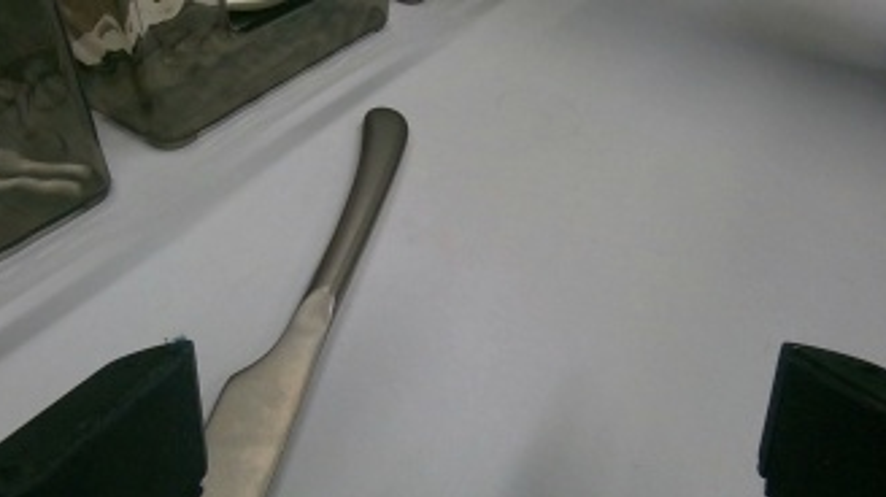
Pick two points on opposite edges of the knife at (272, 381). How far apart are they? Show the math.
Real span ≈ 1.7 cm
Edges: (246, 370), (304, 394)
Apparent span = √((304 - 246)² + (394 - 370)²) = 63 px
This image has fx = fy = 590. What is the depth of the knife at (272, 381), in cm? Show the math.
Distance = focal length · real span / apparent span = 590 · 1.7 / 63 = 15.9 cm
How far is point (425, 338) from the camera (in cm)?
17.8
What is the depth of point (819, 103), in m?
0.32
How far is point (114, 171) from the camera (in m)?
0.20
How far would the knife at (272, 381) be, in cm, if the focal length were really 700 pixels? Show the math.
Distance = focal length · real span / apparent span = 700 · 1.7 / 63 = 18.9 cm
